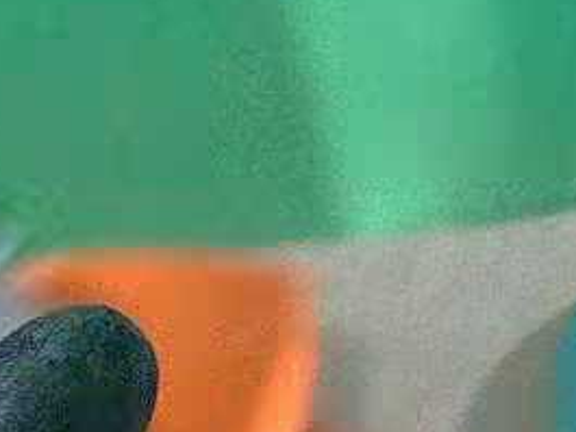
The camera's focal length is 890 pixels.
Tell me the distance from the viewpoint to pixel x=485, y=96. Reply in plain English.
Somewhere near 37.7cm.
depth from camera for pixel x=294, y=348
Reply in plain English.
24.6cm.
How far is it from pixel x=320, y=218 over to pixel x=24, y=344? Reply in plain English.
Just about 34.3cm.
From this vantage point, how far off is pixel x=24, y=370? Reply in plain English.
7.9cm.
